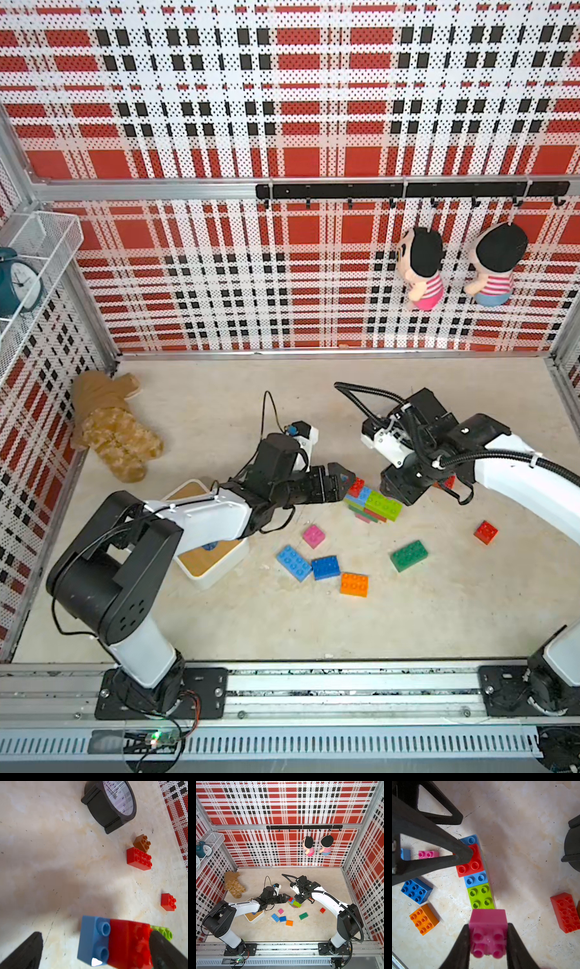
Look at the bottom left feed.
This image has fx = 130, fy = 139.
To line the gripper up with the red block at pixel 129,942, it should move 1.0 inches to the right and 0.2 inches down.
